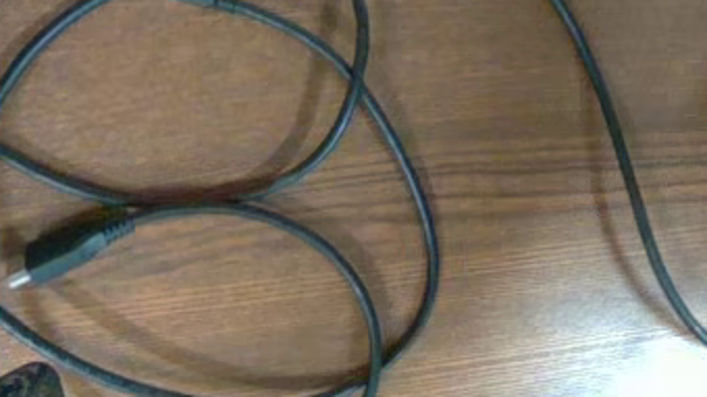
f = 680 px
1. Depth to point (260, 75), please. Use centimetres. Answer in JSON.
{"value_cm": 30.5}
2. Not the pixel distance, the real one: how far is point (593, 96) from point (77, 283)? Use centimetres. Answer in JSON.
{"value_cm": 25.4}
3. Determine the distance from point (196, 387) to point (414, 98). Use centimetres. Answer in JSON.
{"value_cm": 16.3}
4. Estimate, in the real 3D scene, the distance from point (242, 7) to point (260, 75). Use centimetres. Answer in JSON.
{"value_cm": 3.1}
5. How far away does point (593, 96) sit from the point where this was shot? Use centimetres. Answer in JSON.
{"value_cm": 32.8}
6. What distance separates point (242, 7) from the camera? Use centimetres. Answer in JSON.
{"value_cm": 29.9}
